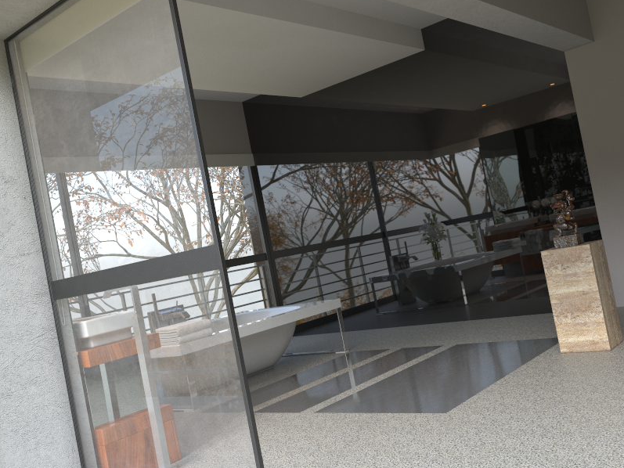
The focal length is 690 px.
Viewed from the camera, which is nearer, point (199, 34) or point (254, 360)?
point (199, 34)

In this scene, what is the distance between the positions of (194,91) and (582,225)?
4357mm

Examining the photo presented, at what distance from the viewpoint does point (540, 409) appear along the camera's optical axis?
344cm

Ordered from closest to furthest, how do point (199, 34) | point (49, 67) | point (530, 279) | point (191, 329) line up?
1. point (191, 329)
2. point (49, 67)
3. point (199, 34)
4. point (530, 279)

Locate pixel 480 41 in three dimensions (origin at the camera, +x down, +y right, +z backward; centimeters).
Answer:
(-185, 162, -665)

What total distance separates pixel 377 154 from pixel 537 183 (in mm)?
1803

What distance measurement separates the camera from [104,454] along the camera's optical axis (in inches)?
94.7

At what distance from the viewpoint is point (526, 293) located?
661 cm

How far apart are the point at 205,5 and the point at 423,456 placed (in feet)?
10.9

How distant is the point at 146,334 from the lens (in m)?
2.14

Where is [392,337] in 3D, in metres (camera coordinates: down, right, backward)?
(1.03, 0.80, -6.87)

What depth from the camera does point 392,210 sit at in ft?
24.5

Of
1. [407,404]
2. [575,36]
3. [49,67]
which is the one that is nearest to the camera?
[407,404]

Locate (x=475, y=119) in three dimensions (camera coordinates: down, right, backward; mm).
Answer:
(-1120, 1598, -6759)

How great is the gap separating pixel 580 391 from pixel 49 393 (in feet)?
8.81

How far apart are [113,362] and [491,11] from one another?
347 centimetres

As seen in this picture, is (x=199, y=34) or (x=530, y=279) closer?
(x=199, y=34)

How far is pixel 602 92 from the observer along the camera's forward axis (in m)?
5.99

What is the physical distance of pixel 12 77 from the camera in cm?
347

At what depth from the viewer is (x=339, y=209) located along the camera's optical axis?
26.0 feet

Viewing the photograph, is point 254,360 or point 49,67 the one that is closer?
point 49,67

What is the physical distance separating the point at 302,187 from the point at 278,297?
4.74 ft

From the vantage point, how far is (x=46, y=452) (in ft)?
10.9
